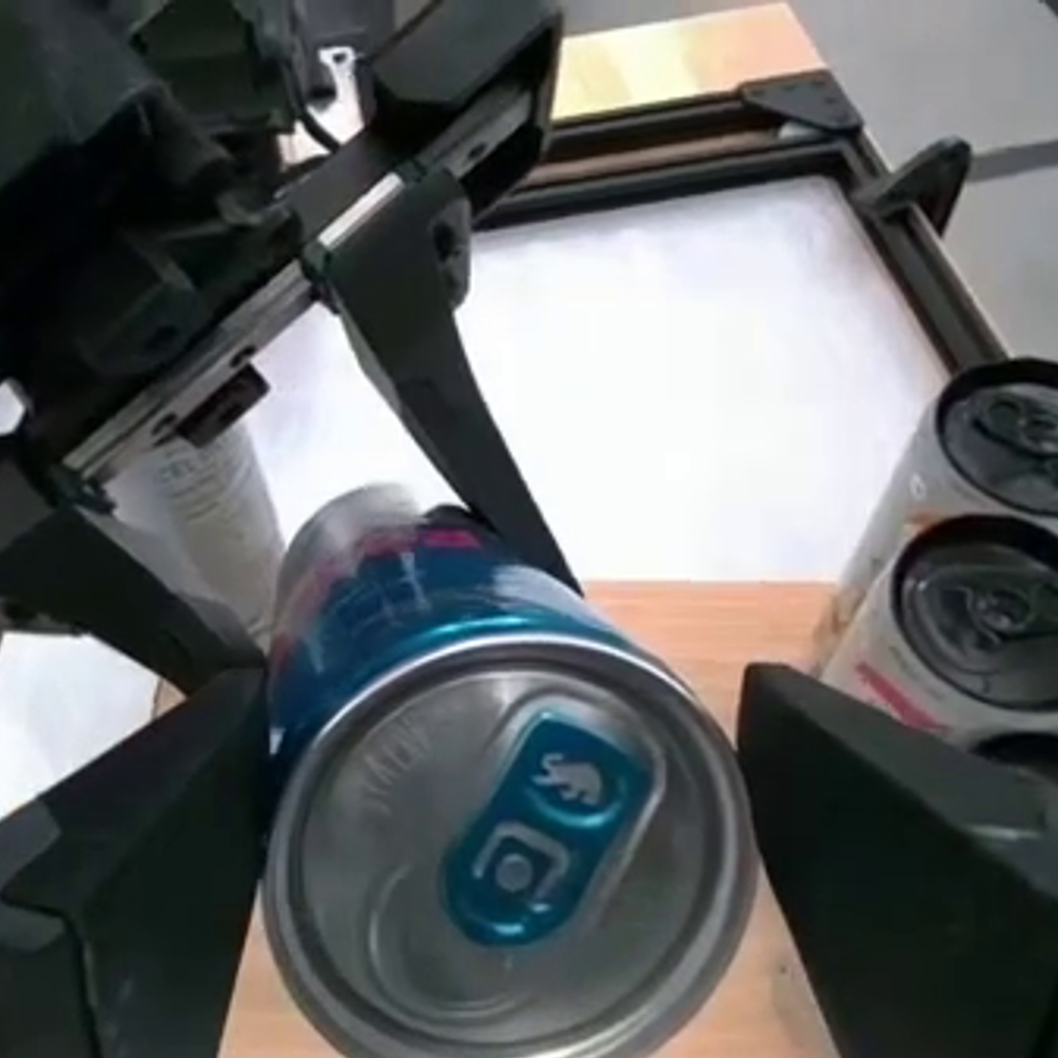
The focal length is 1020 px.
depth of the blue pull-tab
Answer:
10.0 cm
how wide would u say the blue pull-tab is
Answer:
1.3 cm
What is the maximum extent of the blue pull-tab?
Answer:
2.3 cm
